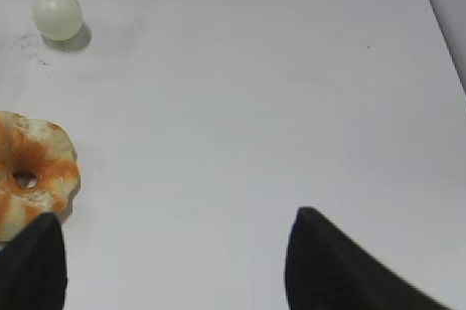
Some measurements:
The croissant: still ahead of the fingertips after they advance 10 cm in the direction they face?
yes
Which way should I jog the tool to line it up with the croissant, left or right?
Left.
